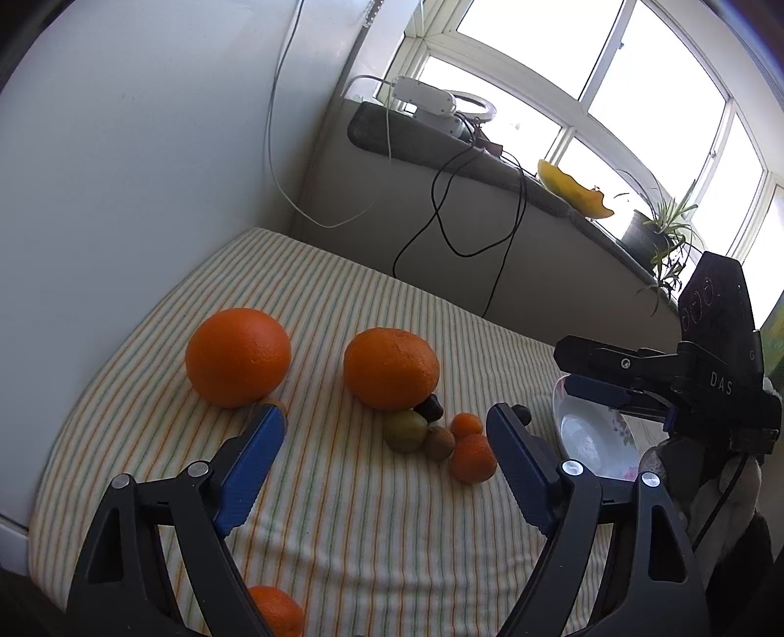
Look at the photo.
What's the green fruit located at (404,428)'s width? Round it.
My estimate is 3 centimetres.
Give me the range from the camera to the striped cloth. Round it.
It's roughly 16 centimetres from the lens.
